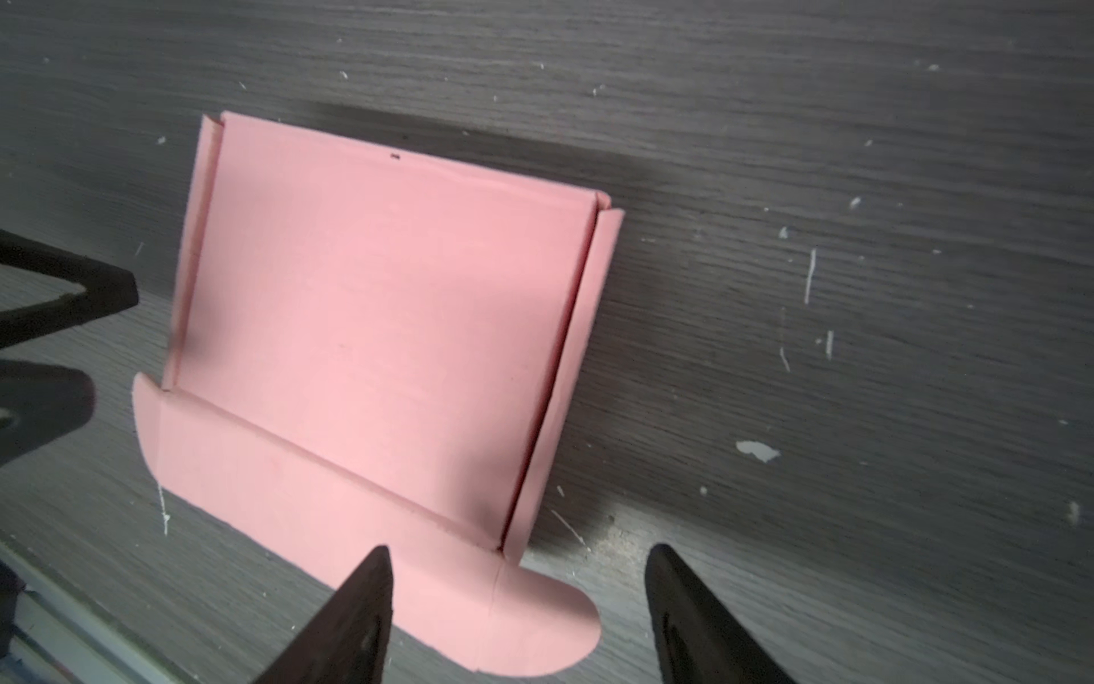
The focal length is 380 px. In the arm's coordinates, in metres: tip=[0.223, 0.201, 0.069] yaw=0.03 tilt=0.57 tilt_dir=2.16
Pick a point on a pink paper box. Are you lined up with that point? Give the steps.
Pink paper box: pixel (389, 283)
Going straight down, the gripper lands at: (538, 530)
Gap right in the picture ≈ -0.048 m
Gap up in the picture ≈ 0.069 m
Picture right, in the arm's axes = (cos(yaw), sin(yaw)) = (cos(0.03), sin(0.03)) = (1.000, 0.030)
Picture up, in the arm's axes = (-sin(yaw), cos(yaw)) = (-0.030, 1.000)
Move = gap right × picture right + gap up × picture up = -0.048 × (1.000, 0.030) + 0.069 × (-0.030, 1.000) = (-0.050, 0.068) m
New position = tip + move = (0.223, 0.201) + (-0.050, 0.068) = (0.173, 0.269) m
Distance to move = √((-0.050)² + 0.068²) = 0.084 m
Lined up (within 0.02 m)? 0.084 ≥ 0.02, so no
